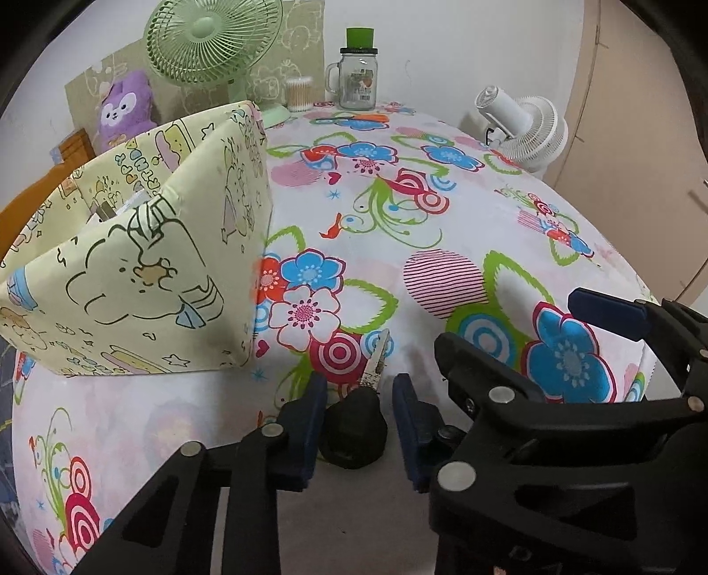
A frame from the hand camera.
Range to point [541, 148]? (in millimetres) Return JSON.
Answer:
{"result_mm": 489}
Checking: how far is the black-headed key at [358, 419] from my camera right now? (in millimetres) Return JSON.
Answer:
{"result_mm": 113}
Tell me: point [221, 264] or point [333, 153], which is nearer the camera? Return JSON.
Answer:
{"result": "point [221, 264]"}
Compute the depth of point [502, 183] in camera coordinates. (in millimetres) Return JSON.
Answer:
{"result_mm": 262}
